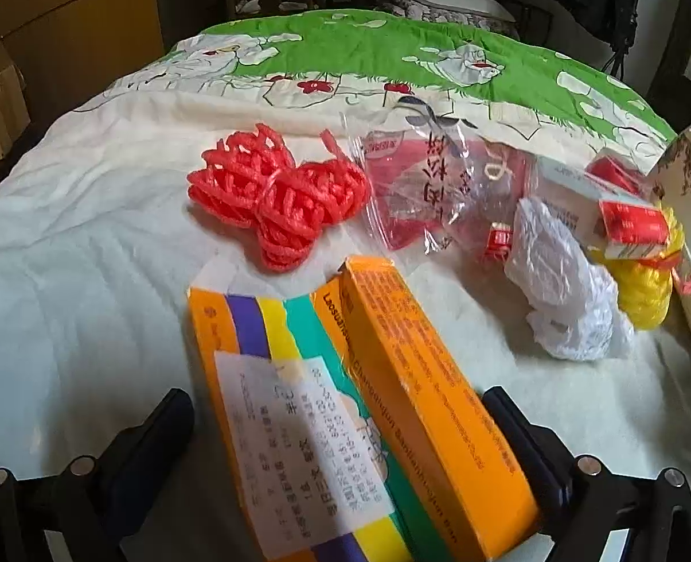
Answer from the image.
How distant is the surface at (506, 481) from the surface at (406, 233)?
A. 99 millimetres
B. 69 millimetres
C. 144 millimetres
A

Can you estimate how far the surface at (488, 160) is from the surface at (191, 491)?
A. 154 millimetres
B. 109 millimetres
A

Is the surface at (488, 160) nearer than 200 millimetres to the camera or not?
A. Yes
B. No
A

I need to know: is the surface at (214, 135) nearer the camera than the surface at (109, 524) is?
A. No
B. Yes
A

